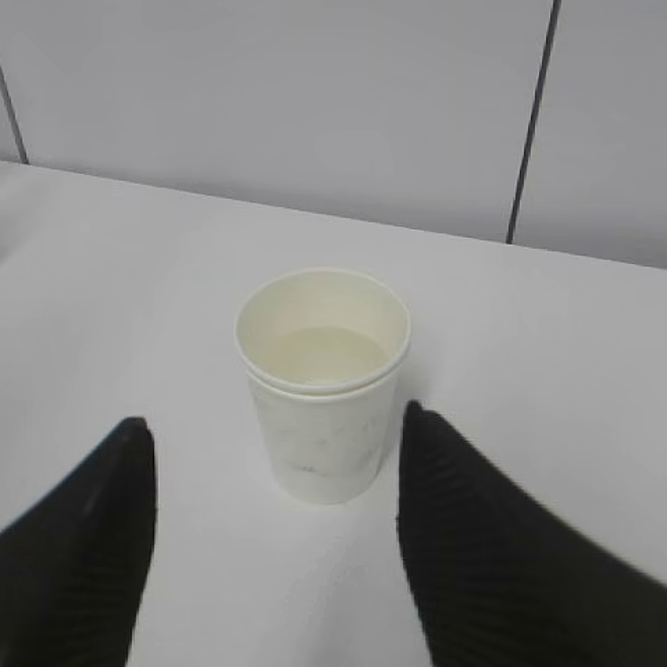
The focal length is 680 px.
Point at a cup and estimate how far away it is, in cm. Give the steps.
Position in the image: (324, 334)
Opposite edges: (305, 270), (367, 487)
Apparent size = √((367 - 305)² + (487 - 270)²) = 226 px
Actual size ≈ 10.0 cm
Distance = focal length · actual size / apparent size = 680 · 10.0 / 226 = 30.1 cm
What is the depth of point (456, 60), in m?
0.406
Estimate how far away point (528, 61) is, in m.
0.391
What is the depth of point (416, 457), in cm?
10.7
